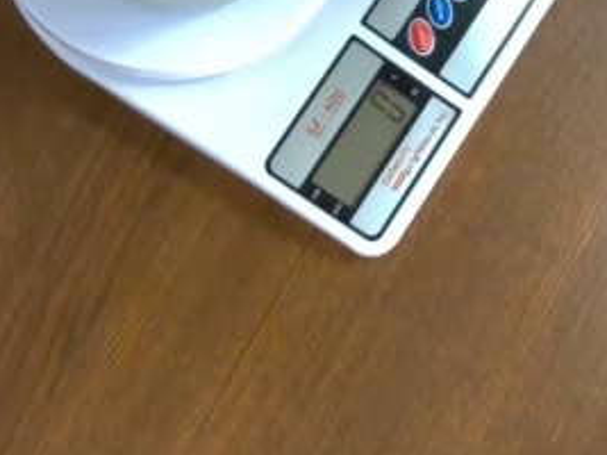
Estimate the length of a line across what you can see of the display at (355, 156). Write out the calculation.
Physical size ≈ 5.2 cm
Edge pixels: (331, 194), (399, 92)
Apparent size = sqrt((399 - 331)^2 + (194 - 92)^2) = 123 px
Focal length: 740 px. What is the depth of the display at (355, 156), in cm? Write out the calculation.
Depth = focal length * physical size / apparent size = 740 * 5.2 / 123 = 31.3 cm
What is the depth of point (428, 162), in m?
0.310
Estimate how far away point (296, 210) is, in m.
0.301
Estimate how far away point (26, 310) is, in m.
0.310
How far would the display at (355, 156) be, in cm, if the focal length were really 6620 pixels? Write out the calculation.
Depth = focal length * physical size / apparent size = 6620 * 5.2 / 123 = 279.9 cm
